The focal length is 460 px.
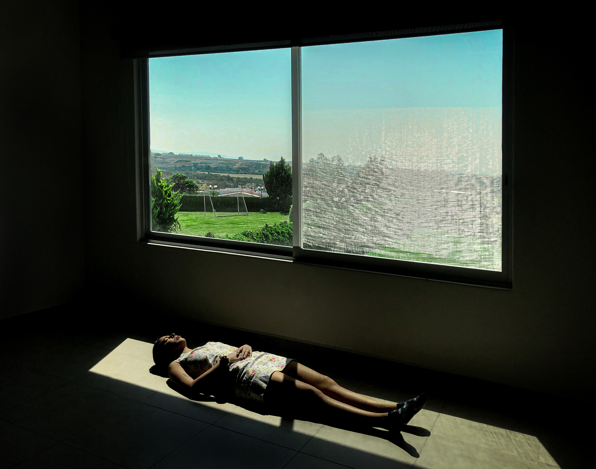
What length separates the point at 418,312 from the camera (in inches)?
115

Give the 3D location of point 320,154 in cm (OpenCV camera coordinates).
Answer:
(16, -56, 326)

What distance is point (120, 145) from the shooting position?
413 cm

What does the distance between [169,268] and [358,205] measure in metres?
1.78

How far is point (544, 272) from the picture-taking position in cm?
258

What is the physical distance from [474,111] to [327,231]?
1.23 m

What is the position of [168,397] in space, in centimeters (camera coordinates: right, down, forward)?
(-76, 96, 272)

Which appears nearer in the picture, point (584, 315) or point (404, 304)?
point (584, 315)

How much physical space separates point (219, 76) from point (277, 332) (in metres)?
2.07

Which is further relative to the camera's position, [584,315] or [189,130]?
[189,130]

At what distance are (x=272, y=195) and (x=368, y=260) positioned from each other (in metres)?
0.93

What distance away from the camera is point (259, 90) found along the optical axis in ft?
11.6

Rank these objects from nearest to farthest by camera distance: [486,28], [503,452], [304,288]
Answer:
[503,452] < [486,28] < [304,288]

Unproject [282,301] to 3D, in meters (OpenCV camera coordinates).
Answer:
(-0.12, 0.49, 3.42)

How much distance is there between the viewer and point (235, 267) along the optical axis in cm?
362

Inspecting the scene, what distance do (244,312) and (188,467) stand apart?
1606 millimetres

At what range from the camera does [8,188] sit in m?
3.82

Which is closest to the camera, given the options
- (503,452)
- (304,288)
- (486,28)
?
(503,452)

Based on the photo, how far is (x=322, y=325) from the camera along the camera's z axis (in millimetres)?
3262

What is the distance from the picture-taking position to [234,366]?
262cm

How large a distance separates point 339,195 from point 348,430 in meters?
1.53

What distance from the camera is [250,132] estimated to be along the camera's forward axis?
3605mm

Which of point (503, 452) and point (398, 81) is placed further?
point (398, 81)
